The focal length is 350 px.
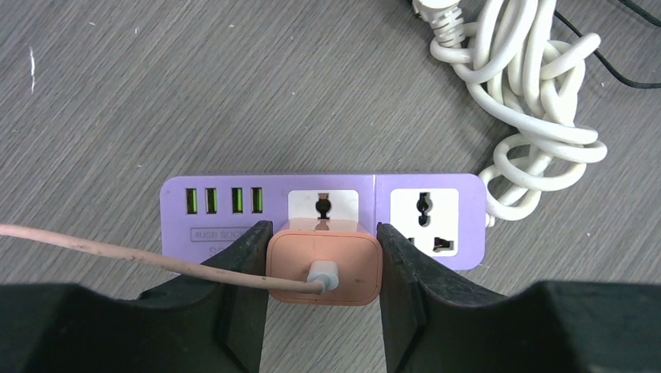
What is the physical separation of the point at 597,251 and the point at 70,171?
0.314 metres

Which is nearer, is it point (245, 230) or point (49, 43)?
point (245, 230)

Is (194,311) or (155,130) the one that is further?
(155,130)

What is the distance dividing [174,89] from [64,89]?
0.200 feet

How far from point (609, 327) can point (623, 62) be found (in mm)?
256

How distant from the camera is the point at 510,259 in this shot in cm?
20.7

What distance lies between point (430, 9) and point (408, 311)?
162mm

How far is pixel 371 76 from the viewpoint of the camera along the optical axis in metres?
0.204

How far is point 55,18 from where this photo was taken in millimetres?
193

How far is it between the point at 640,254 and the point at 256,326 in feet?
0.780

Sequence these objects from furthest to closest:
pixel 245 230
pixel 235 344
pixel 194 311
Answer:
pixel 245 230
pixel 235 344
pixel 194 311

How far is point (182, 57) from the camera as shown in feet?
0.647

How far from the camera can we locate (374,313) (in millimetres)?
201

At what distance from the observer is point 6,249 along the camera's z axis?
0.189 meters

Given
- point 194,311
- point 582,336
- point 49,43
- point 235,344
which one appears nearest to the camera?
point 582,336

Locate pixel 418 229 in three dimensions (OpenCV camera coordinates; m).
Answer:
(0.043, 0.021, 0.169)

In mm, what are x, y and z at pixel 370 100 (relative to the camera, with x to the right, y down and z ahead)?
(23, -51, 203)

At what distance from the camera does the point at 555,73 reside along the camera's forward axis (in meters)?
0.168

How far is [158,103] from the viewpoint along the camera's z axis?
0.196 meters

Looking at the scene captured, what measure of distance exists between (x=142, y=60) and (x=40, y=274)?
0.133 metres

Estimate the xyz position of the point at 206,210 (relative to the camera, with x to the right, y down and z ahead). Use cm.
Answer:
(-6.0, 1.2, 16.6)

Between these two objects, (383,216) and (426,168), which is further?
(426,168)

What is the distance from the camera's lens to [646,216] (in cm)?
21.3
